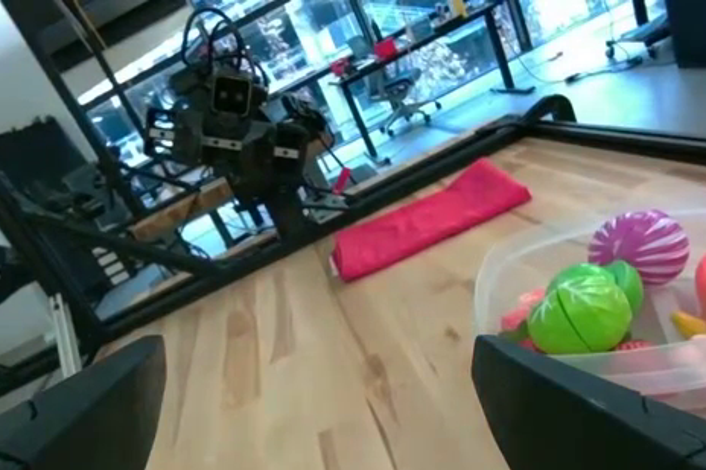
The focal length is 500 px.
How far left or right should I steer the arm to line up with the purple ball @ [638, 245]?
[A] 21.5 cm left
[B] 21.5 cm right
B
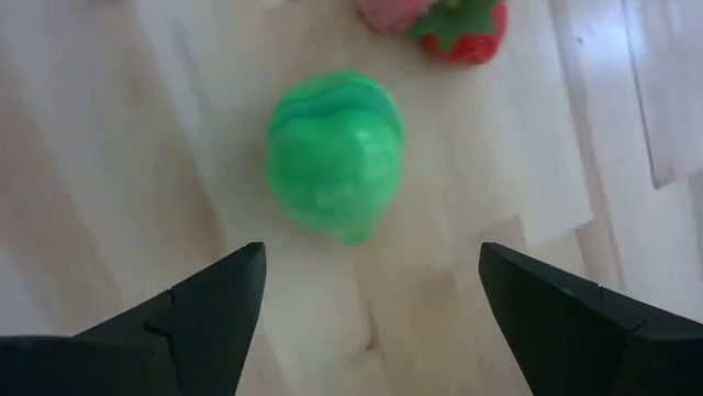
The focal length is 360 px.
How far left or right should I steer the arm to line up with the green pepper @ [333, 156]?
1.6 cm left
